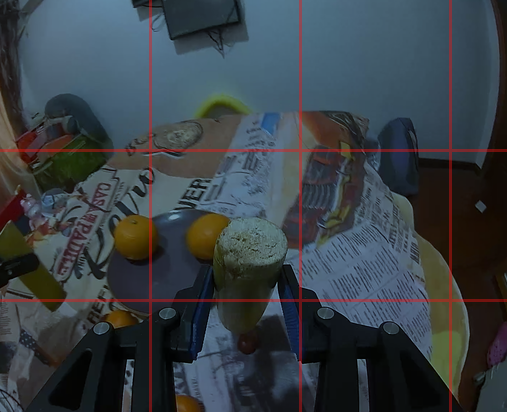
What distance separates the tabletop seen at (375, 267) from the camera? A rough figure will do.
0.23 meters
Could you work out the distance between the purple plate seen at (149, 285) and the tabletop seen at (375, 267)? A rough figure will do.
0.28 meters
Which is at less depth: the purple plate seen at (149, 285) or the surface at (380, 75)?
the purple plate seen at (149, 285)
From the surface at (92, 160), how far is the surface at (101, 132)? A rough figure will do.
0.23 meters
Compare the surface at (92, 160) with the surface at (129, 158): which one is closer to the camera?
the surface at (129, 158)
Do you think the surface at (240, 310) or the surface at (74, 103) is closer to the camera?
the surface at (240, 310)
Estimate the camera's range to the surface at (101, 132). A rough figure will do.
1.26 meters
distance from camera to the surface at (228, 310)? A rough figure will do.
0.12 meters
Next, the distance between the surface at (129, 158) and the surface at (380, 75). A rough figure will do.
1.34 meters
